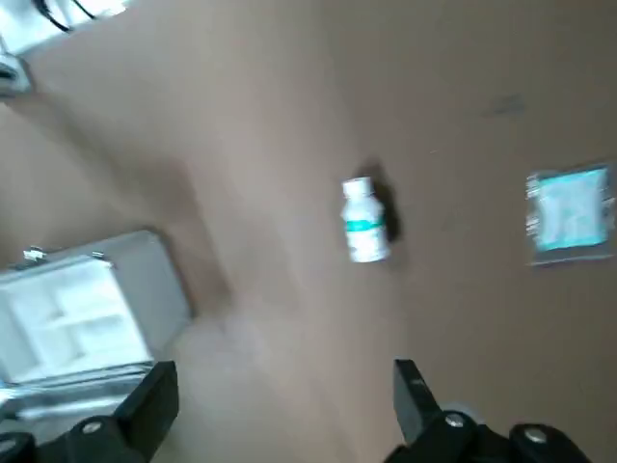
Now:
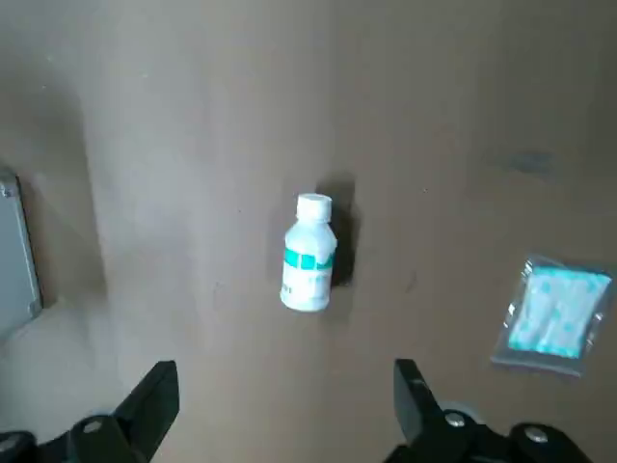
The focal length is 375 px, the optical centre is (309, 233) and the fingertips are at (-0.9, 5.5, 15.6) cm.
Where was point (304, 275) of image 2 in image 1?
[364, 234]
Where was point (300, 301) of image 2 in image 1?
[366, 255]
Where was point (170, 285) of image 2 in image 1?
[272, 275]
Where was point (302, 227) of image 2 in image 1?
[352, 202]
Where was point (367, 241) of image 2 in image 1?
[405, 200]
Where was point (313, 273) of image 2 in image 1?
[369, 231]
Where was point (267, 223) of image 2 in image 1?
[327, 209]
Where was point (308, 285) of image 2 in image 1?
[369, 242]
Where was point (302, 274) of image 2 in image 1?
[361, 234]
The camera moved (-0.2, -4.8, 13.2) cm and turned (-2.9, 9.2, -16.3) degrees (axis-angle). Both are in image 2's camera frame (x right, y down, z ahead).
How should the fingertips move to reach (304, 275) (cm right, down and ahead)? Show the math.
Match in image 1: (364, 234)
Lens distortion: small
With the camera's turn undone = (364, 234) rotated by (2.9, -9.2, 16.3) degrees = (304, 222)
Disparity in y = 222 - 275 = -53 px
Pixels from centre = 222 - 233 = -11 px
Depth = (focal length * move down - pixels from centre * move ahead) / disparity = (375 * (-4.8) - (-11) * 13.2) / (-53) = (-1800 - (-145.2)) / (-53) = -1654.8 / (-53) = 31.2 cm
Right of the camera = (x - centre x) * depth / focal length = (304 - 309) * 31.2 / 375 = -0.4 cm
Down from the camera = (y - centre y) * depth / focal length = (275 - 233) * 31.2 / 375 = 3.5 cm
From the fingertips = (right, down, depth) - fingertips = (-0.4, 3.5, 31.2) - (-0.9, 5.5, 15.6) = (0.5, -2.0, 15.6) cm
Between the fingers? no
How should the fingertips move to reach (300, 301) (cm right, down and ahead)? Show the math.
Match in image 1: (366, 255)
Lens distortion: small
With the camera's turn undone = (366, 255) rotated by (2.9, -9.2, 16.3) degrees = (300, 243)
Disparity in y = 243 - 301 = -58 px
Pixels from centre = 243 - 233 = 10 px
Depth = (focal length * move down - pixels from centre * move ahead) / disparity = (375 * (-4.8) - 10 * 13.2) / (-58) = (-1800 - 132) / (-58) = -1932 / (-58) = 33.3 cm
Right of the camera = (x - centre x) * depth / focal length = (300 - 309) * 33.3 / 375 = -0.8 cm
Down from the camera = (y - centre y) * depth / focal length = (301 - 233) * 33.3 / 375 = 6.0 cm
From the fingertips = (right, down, depth) - fingertips = (-0.8, 6.0, 33.3) - (-0.9, 5.5, 15.6) = (0.1, 0.5, 17.7) cm
Between the fingers? no
